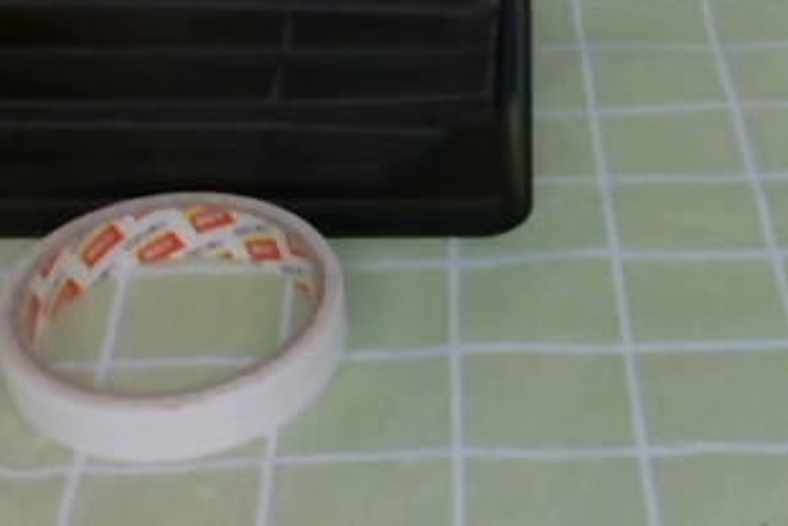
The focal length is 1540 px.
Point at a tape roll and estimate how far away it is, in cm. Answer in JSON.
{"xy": [153, 229], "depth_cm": 42.6}
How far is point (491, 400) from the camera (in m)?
0.387
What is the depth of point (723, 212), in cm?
45.0
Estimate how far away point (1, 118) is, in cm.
44.6
